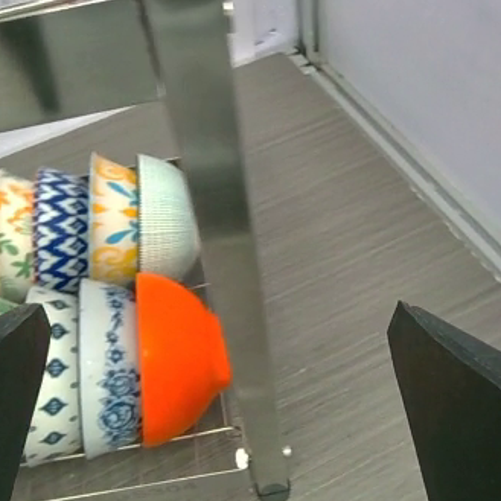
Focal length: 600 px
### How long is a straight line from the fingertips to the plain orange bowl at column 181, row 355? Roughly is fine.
21 cm

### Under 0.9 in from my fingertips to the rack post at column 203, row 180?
no

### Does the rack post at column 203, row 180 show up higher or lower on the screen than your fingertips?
higher

